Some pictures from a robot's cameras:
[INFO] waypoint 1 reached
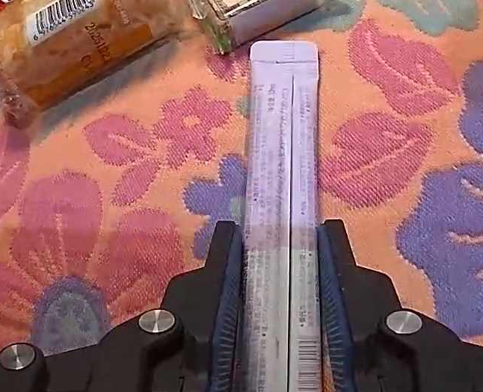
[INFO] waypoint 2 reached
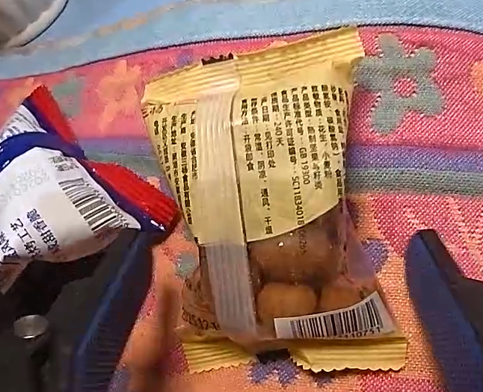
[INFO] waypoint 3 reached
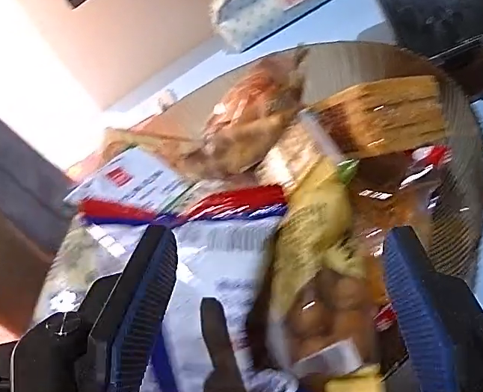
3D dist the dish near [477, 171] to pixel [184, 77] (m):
0.437
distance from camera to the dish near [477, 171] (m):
0.180
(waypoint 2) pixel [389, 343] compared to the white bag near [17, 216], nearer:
pixel [389, 343]
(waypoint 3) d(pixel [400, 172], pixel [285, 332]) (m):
0.103
